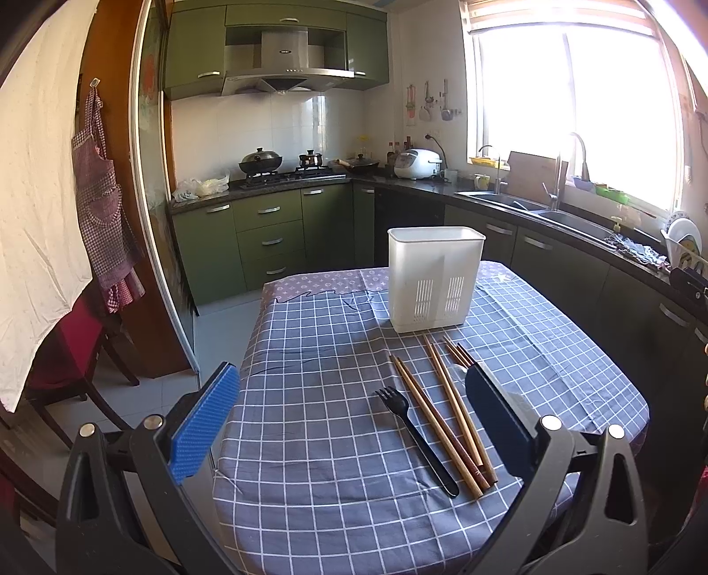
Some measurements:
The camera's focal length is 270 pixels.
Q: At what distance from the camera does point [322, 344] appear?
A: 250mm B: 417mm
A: B
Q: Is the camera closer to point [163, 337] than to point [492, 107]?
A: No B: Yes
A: B
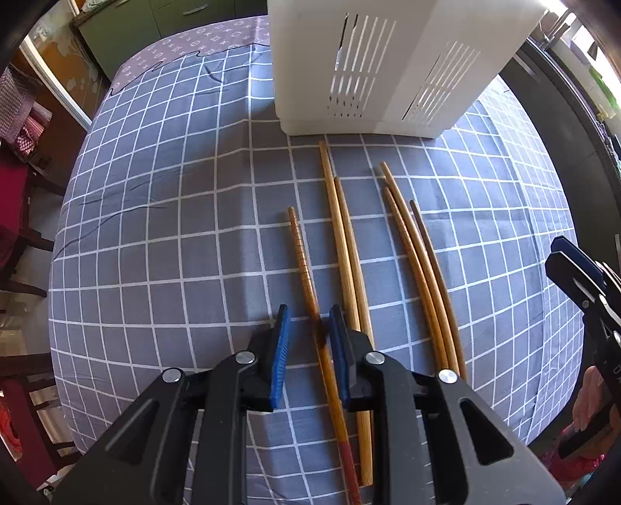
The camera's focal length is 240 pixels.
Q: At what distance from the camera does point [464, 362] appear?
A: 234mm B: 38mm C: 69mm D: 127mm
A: D
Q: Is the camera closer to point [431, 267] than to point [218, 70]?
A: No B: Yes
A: B
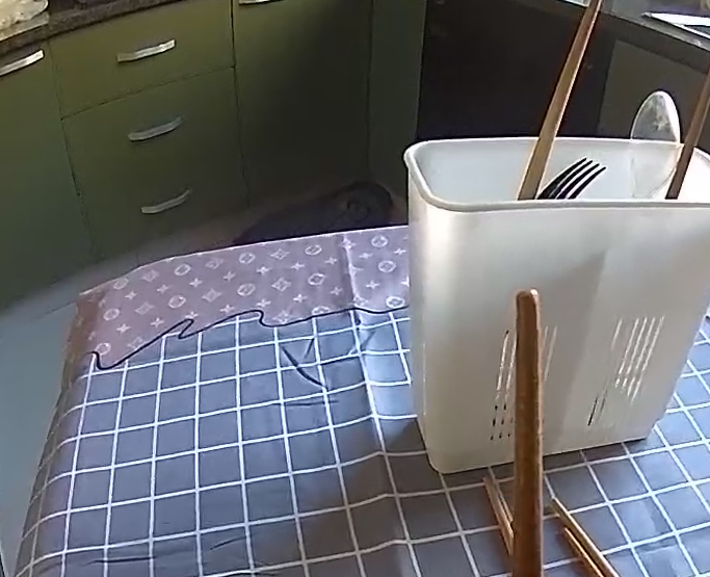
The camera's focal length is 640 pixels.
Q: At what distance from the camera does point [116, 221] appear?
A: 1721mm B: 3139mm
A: A
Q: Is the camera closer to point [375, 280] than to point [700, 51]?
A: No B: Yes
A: B
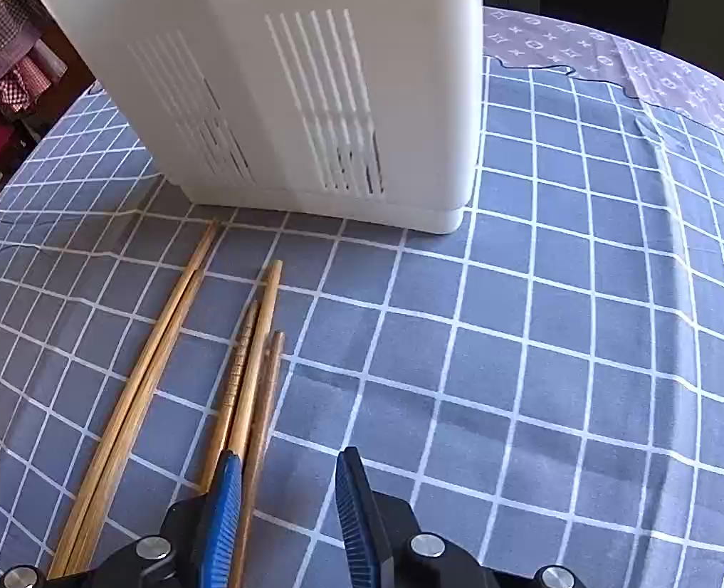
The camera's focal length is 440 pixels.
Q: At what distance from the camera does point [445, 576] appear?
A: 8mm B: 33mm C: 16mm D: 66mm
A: D
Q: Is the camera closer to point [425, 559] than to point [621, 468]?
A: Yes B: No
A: A
